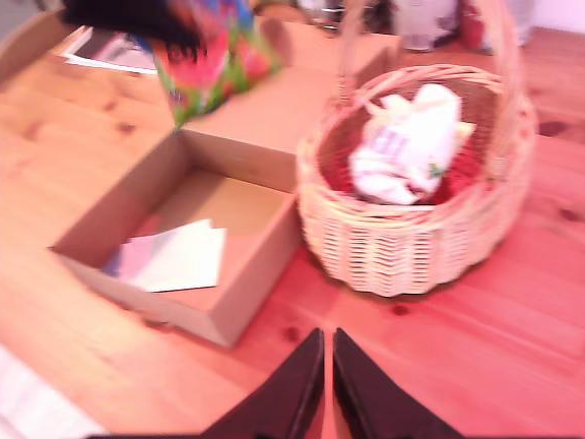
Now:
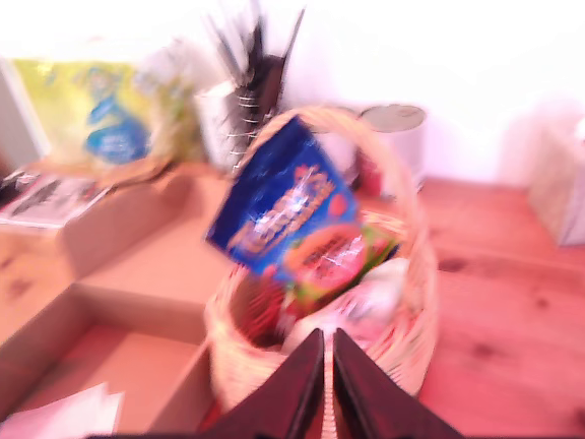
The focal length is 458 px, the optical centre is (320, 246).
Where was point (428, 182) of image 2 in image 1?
[537, 33]
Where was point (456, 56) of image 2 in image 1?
out of view
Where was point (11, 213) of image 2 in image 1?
[108, 57]
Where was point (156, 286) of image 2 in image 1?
[250, 134]
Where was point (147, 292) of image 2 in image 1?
[242, 139]
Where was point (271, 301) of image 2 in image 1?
hidden
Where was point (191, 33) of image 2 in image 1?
out of view
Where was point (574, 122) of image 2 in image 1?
out of view
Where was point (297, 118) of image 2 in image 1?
out of view
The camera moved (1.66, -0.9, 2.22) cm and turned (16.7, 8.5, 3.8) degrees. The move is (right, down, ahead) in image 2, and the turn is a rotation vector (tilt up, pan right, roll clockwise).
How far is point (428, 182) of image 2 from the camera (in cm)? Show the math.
In image 1: (537, 33)
Lens distortion: small
With the camera's turn undone = (537, 33) rotated by (-16.7, -8.5, -3.8) degrees = (436, 177)
Shift in x = 436 - 428 = 8 px, too small to triangulate
Depth by eye ~ 74.5 cm
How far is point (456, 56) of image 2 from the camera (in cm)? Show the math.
In image 1: out of view, so can't triangulate
Depth by eye ~ 64.2 cm
